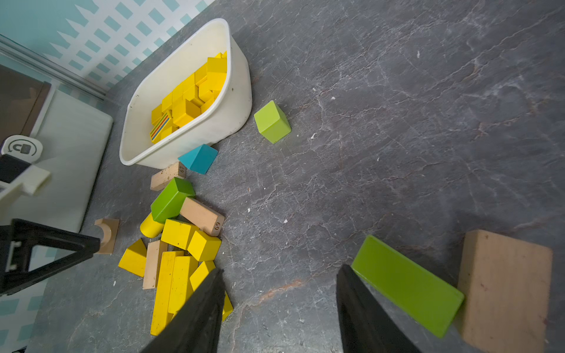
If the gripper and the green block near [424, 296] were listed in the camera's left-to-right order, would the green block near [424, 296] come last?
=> yes
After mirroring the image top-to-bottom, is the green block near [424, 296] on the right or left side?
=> right
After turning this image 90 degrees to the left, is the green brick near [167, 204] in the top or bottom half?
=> bottom
